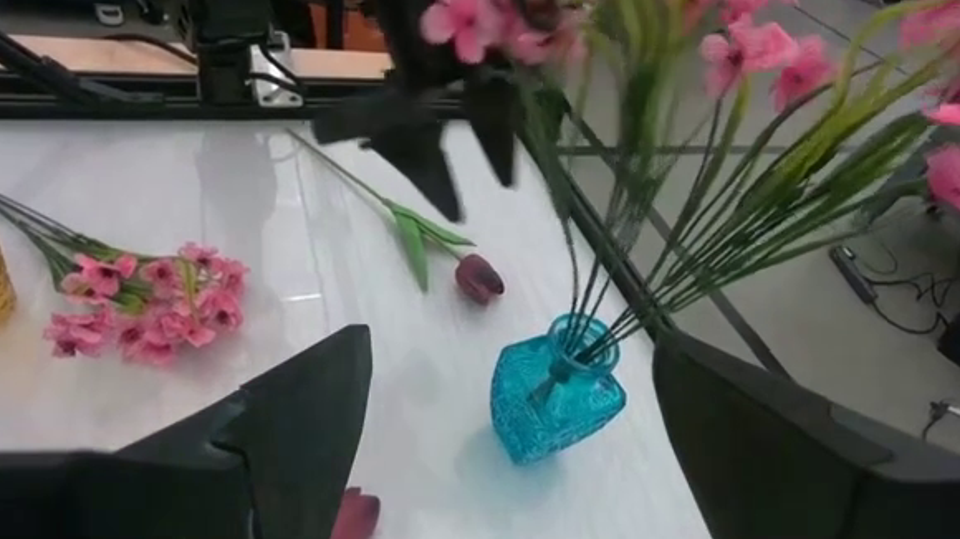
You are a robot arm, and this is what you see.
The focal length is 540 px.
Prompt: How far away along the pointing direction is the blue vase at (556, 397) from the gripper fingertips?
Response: ~0.195 m

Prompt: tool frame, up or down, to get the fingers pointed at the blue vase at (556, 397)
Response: Down

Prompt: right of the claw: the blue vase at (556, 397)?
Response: Yes

